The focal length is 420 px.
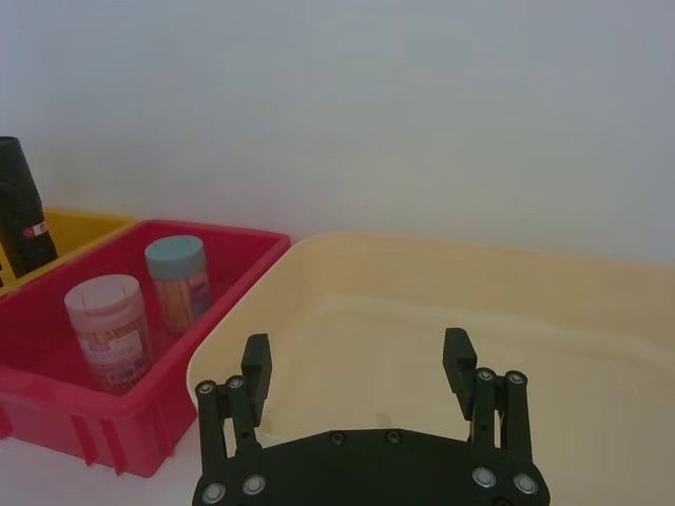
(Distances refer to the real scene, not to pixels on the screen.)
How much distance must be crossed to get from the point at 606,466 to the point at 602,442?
1.7 centimetres

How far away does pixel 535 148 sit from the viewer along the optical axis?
0.328 m

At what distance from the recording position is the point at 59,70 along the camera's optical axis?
1.401ft

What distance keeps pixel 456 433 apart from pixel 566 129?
0.786ft

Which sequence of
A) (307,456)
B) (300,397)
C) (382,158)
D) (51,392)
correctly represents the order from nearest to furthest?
(307,456), (51,392), (300,397), (382,158)

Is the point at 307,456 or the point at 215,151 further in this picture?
the point at 215,151

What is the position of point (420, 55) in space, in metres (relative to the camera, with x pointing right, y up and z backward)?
(0.064, 0.157, -0.327)

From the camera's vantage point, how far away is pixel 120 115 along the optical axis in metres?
0.433

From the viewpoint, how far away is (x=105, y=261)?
403 mm

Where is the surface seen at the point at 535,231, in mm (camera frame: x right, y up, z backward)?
(168, 19, -353)

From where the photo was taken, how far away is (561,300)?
344 millimetres

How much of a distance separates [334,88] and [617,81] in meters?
0.214

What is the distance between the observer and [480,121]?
33.3 centimetres

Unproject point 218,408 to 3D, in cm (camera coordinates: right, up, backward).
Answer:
(-4.1, -5.2, -13.9)

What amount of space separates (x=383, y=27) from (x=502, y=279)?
23.0 centimetres

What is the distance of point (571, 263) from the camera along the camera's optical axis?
334 millimetres

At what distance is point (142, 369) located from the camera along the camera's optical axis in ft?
1.044

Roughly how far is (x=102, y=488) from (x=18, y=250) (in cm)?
29.1

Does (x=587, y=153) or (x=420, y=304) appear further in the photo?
(x=420, y=304)

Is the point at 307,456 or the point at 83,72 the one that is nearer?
the point at 307,456

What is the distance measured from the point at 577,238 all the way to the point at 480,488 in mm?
307

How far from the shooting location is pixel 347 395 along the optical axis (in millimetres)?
309

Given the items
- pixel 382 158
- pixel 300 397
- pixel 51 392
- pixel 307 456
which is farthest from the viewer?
pixel 382 158
